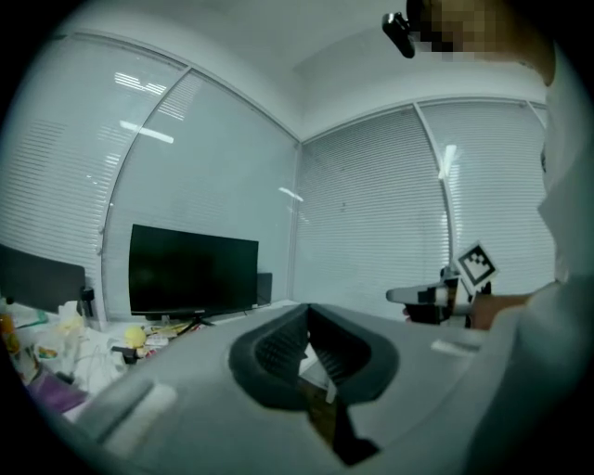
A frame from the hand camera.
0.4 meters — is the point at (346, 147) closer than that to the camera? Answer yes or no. no
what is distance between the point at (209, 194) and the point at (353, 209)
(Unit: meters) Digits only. 0.903
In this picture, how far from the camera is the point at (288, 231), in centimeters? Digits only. 117.9
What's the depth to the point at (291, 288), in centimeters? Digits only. 115.8
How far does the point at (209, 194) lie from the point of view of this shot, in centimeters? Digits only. 68.8
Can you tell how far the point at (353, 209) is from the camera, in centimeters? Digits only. 91.8
